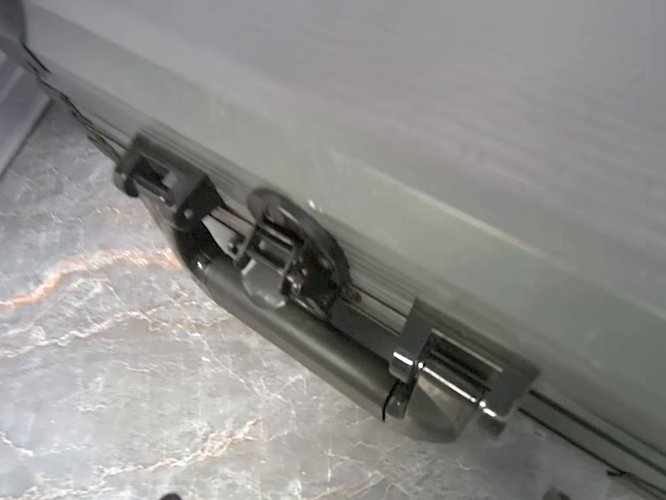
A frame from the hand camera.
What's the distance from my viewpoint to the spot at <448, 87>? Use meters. I'd say 0.106 meters.
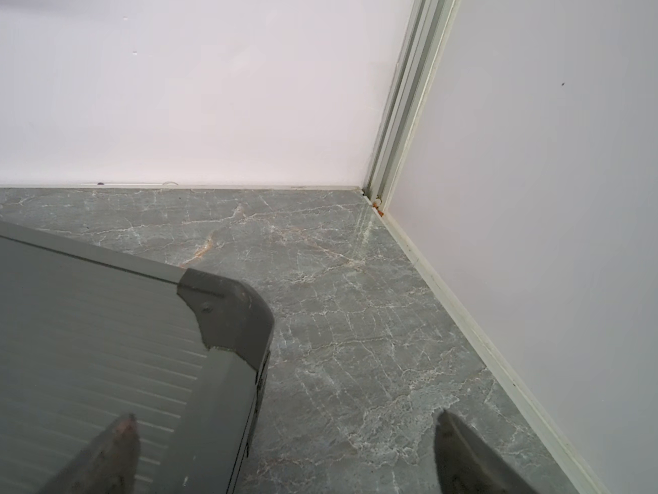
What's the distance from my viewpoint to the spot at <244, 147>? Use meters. I'd say 0.442 meters.
